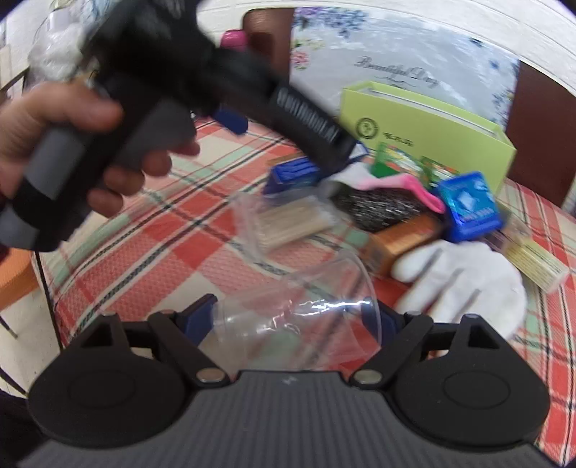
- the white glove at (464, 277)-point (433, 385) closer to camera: point (433, 385)
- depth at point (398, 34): 38 cm
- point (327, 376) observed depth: 6 cm
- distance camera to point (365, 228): 25 cm
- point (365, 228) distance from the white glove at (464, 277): 11 cm
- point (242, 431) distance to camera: 4 cm
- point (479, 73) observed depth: 34 cm
